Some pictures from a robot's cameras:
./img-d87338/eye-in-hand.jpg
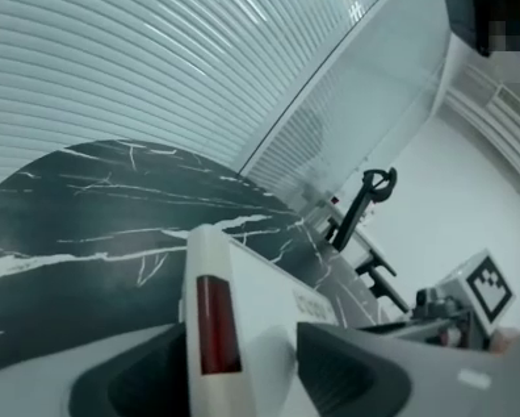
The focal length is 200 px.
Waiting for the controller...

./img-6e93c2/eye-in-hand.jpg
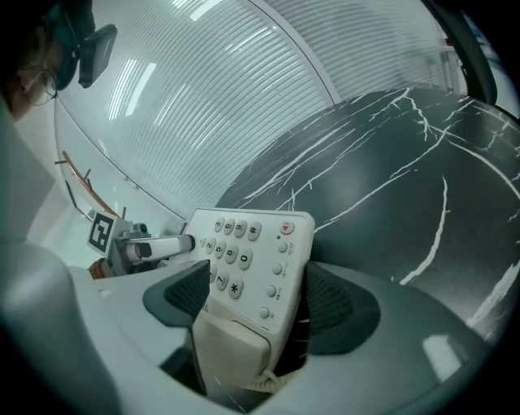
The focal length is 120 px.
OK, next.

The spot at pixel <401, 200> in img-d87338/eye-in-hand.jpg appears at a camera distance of 225.0 centimetres.
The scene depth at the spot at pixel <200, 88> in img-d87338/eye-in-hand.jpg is 42.1 centimetres.
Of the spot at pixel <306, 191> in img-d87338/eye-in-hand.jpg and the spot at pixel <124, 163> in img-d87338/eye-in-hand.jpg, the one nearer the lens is the spot at pixel <124, 163> in img-d87338/eye-in-hand.jpg.
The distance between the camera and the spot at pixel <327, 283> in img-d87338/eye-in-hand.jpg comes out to 38.8 centimetres.
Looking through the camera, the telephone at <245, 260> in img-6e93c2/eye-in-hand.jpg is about 9.6 centimetres away.
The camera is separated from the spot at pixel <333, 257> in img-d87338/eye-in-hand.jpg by 58.4 centimetres.
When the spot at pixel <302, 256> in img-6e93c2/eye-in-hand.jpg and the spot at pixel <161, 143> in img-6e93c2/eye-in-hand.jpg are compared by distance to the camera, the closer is the spot at pixel <302, 256> in img-6e93c2/eye-in-hand.jpg.
